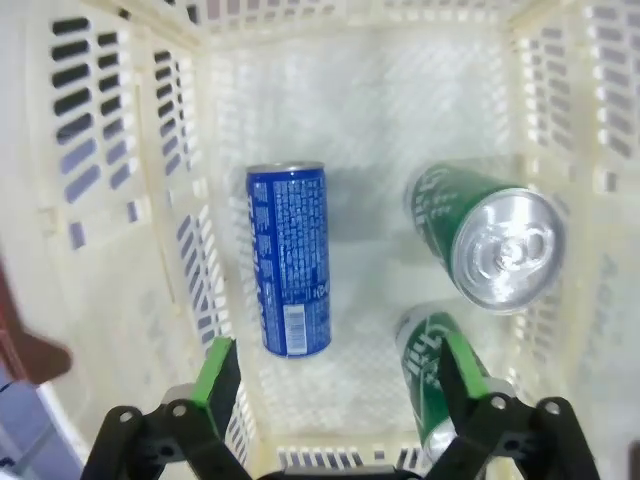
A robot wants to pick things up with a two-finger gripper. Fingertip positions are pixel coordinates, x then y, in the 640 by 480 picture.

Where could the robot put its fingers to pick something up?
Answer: [[252, 265], [340, 258]]

